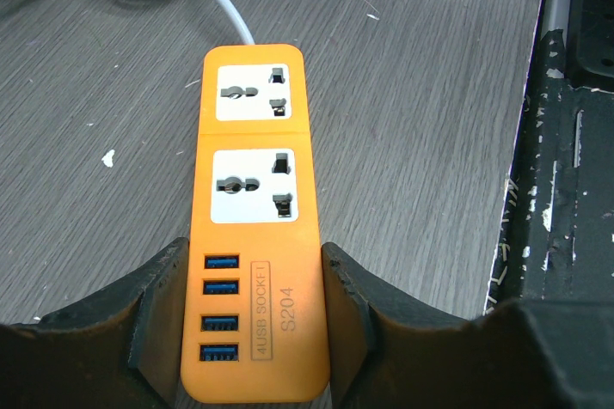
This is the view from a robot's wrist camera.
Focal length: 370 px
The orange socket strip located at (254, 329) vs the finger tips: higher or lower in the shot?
lower
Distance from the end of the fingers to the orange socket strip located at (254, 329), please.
3.5 centimetres
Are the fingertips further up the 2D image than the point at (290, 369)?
yes
